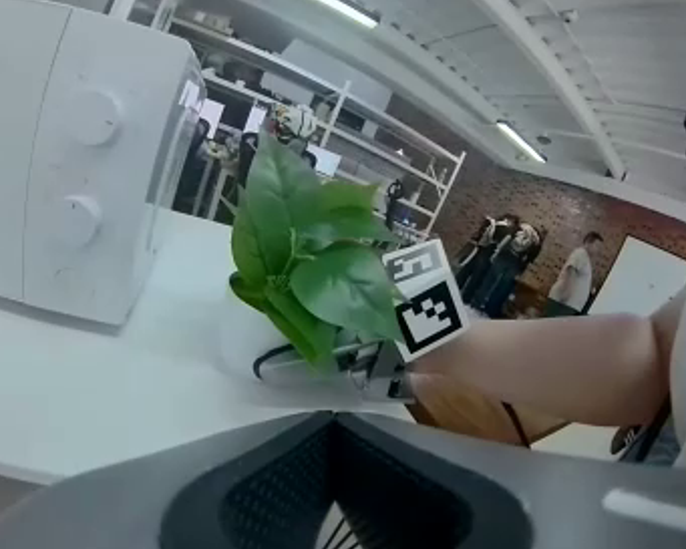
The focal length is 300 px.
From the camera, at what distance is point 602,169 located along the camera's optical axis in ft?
11.91

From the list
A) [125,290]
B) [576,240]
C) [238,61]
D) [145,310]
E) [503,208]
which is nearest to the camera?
[125,290]

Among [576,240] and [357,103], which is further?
[576,240]

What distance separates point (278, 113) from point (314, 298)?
5.832 feet

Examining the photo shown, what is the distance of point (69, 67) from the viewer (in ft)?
0.43

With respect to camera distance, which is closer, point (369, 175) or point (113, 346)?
point (113, 346)

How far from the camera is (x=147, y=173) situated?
190mm

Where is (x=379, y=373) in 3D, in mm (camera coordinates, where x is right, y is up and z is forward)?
(34, -92, 278)

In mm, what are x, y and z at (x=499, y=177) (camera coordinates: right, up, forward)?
(2791, 1697, 4972)

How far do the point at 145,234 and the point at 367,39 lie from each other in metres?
4.16

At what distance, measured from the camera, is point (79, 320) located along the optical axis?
222 mm

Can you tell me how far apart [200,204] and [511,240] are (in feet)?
12.24

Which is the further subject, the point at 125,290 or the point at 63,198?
the point at 125,290

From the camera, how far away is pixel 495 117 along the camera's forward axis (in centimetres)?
401.7

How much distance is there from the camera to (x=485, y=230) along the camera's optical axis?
13.636 ft

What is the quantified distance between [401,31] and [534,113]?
211.1 cm

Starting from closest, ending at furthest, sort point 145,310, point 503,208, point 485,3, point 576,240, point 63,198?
point 63,198 → point 145,310 → point 485,3 → point 576,240 → point 503,208

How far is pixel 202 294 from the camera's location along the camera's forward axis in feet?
1.20

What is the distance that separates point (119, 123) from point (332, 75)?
473.4 cm

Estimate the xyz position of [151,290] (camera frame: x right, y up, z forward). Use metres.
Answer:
(-0.223, -0.020, 0.320)

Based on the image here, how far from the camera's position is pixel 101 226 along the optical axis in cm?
18.7

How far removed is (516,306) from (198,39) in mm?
5443

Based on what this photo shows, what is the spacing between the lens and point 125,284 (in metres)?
0.22
